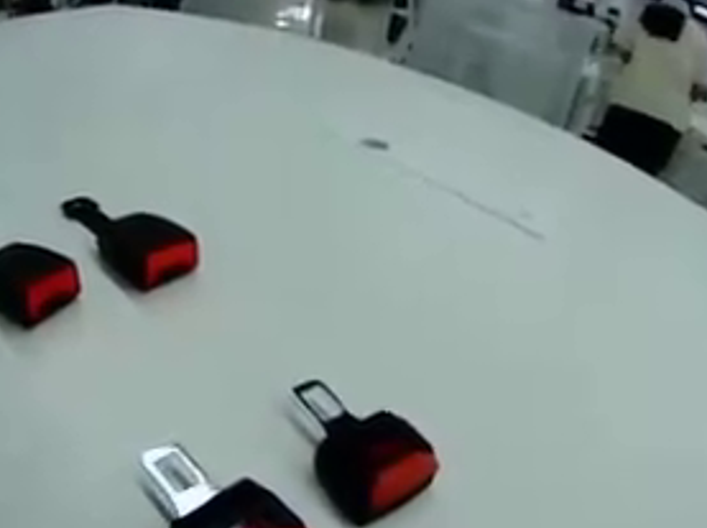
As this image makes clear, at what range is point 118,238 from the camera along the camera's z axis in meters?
0.359

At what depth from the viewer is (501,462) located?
298mm

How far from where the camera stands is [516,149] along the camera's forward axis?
34.50 inches

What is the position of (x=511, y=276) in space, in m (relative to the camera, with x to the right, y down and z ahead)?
(0.149, 0.009, 0.491)

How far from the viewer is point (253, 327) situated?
0.350 m

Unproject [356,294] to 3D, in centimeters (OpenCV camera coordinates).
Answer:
(0.2, 2.3, 40.6)

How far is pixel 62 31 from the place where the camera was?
123.5cm

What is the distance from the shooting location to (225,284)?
15.10 inches

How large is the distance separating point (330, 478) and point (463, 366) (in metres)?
0.148

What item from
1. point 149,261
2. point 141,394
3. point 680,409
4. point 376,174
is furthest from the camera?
point 376,174

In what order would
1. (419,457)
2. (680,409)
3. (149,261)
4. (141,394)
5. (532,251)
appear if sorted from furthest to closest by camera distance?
(532,251), (680,409), (149,261), (141,394), (419,457)

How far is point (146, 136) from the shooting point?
1.999 ft

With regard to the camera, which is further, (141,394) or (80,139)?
(80,139)

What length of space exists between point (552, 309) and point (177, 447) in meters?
0.341

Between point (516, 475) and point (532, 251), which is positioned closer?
point (516, 475)

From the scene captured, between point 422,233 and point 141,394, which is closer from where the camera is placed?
point 141,394

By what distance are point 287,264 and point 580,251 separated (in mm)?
356

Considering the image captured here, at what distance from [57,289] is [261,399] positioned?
0.150 m

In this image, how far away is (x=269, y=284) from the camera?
395 mm

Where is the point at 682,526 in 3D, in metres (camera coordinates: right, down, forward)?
(0.233, 0.160, 0.282)

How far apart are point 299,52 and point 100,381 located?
3.699 feet

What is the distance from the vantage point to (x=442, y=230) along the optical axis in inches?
21.08

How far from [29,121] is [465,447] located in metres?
0.661
